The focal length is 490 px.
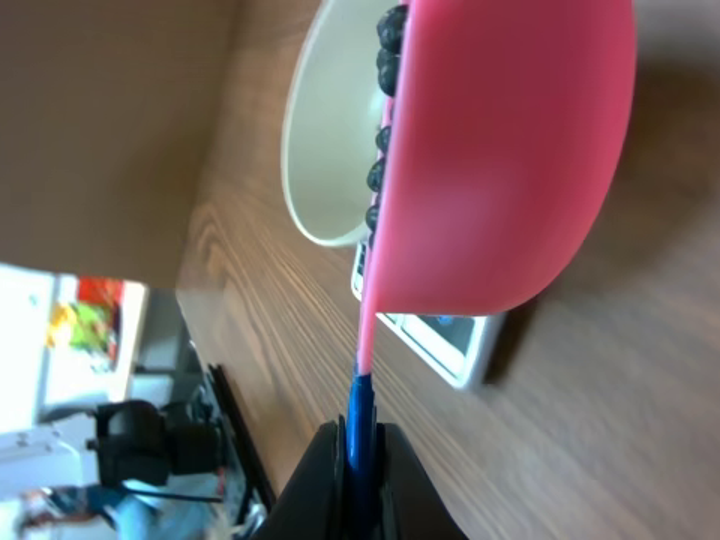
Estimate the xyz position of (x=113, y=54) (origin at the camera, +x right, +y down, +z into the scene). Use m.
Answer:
(-0.428, -0.374, 0.839)

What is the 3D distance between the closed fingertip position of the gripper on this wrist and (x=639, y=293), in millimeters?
179

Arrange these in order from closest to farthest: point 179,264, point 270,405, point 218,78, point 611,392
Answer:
point 611,392 < point 270,405 < point 218,78 < point 179,264

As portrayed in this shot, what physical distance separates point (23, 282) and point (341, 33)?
2537mm

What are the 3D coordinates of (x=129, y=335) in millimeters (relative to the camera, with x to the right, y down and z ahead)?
(-1066, 302, 2251)

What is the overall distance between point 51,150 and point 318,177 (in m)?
0.75

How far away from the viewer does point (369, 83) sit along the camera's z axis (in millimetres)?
334

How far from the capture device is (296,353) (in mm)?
510

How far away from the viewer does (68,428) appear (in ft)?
1.71

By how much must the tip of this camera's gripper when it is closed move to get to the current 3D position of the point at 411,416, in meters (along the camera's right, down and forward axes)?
(0.036, 0.068, 0.247)

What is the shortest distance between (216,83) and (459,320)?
0.81 metres

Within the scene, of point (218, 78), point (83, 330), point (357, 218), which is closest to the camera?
point (357, 218)

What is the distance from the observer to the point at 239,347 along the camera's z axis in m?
0.67

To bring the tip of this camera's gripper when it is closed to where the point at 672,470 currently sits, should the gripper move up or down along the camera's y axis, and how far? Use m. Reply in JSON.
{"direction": "down", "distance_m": 0.048}

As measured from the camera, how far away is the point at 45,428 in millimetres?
514

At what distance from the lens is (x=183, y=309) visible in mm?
969

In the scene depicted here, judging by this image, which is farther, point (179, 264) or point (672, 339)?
point (179, 264)

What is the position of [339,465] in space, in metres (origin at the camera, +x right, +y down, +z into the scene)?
(-0.003, 0.030, 0.075)

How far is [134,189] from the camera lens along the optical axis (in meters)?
0.94

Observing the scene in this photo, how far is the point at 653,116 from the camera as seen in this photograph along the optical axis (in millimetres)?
223

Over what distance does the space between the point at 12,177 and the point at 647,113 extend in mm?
966

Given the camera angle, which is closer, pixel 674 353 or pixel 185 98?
pixel 674 353

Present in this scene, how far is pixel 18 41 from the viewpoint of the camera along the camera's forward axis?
2.550 ft

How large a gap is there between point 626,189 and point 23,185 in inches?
37.71

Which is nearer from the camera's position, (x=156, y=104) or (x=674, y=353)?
(x=674, y=353)

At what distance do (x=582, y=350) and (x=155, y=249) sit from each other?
92.7 centimetres

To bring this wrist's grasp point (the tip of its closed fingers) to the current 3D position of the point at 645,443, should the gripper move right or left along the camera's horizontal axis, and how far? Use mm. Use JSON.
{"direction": "right", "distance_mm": 124}
